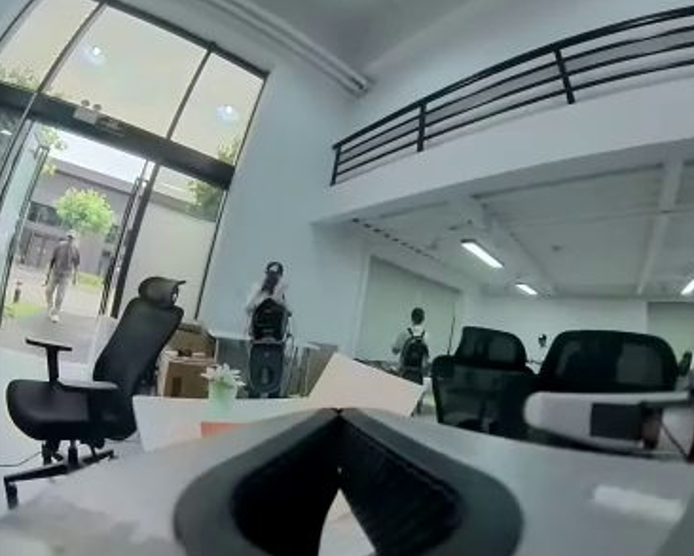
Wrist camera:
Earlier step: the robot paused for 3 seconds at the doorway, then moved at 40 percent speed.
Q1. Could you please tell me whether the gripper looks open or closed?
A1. Closed, with the tips meeting.

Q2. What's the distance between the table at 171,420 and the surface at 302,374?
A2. 8.7 feet

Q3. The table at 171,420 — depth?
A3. 2.0 feet

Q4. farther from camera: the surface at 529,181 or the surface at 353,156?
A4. the surface at 353,156

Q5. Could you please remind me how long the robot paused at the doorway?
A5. The robot paused at the doorway for 3 seconds.

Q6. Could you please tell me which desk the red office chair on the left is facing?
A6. The office chair on the left is actually black, not red.

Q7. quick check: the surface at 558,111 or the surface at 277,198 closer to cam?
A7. the surface at 558,111

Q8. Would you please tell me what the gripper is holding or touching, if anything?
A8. The gripper does not appear to be holding any object.

